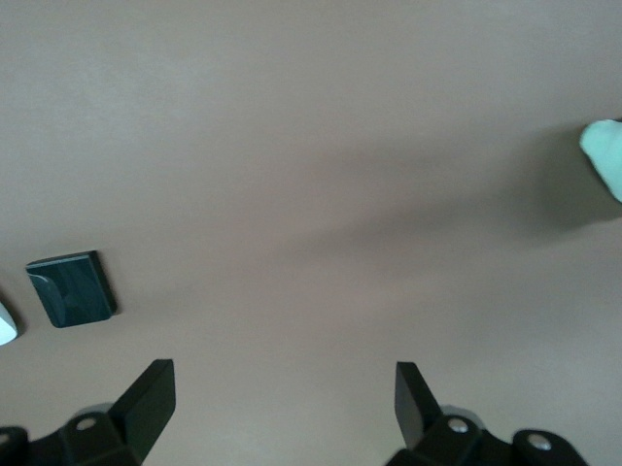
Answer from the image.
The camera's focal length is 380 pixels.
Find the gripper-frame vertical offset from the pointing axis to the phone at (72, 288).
1.3 inches down

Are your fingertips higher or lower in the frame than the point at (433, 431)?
Higher

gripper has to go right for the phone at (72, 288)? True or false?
False

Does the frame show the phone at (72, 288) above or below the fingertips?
Above

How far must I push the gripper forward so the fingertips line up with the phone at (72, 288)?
~10.4 inches

